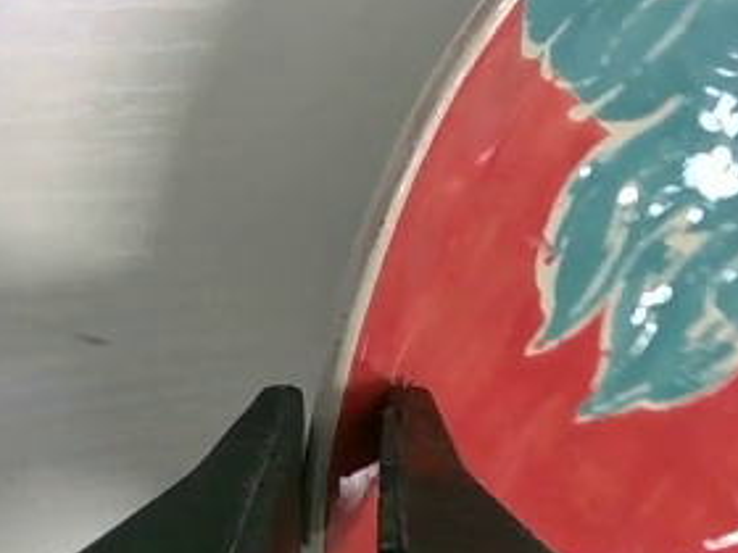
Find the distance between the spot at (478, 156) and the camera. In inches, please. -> 5.9 in.
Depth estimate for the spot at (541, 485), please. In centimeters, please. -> 19.5 cm.
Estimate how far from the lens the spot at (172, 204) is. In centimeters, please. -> 15.3 cm.
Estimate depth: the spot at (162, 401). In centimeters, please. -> 17.0 cm.
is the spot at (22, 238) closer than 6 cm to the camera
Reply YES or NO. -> NO.
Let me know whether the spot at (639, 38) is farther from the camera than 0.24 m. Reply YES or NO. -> NO.
